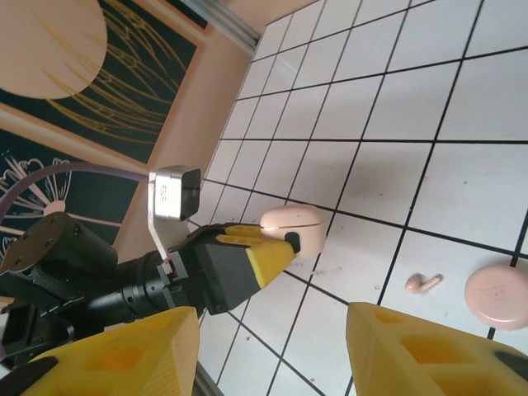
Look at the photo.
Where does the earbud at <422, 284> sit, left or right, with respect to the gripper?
Right
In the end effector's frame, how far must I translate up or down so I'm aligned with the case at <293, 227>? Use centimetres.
Down: 6.2 centimetres
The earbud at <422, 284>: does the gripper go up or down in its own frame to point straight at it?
Down
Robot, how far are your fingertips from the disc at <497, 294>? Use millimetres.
240 millimetres
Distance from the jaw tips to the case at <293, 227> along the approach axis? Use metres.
0.155 metres
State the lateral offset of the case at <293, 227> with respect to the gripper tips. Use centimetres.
Right: 2.1 centimetres
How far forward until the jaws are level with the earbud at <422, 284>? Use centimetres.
17.6 centimetres
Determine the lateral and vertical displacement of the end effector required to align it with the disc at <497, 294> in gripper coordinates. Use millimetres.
Right: 178 millimetres and down: 103 millimetres
